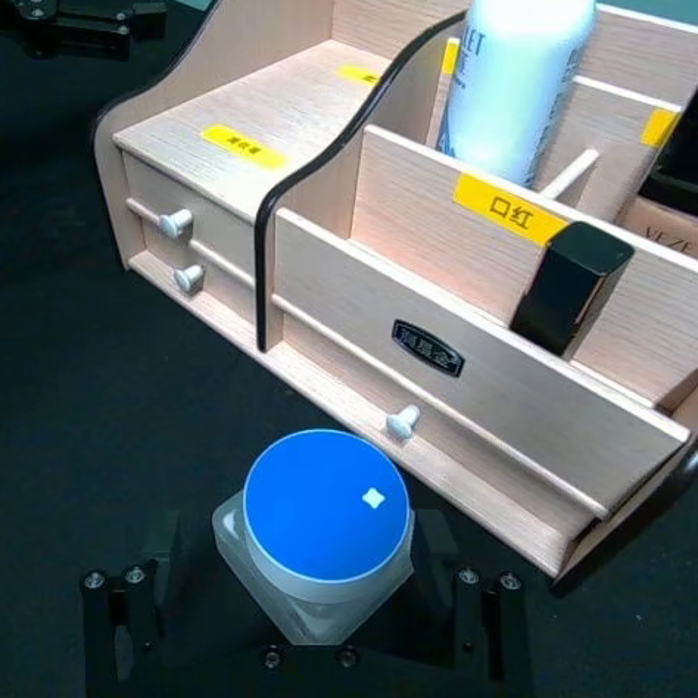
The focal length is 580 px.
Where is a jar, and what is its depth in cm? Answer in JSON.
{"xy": [326, 527], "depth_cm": 18.1}
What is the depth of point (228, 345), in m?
0.303
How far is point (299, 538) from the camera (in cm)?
17.8
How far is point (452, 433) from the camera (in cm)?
23.7
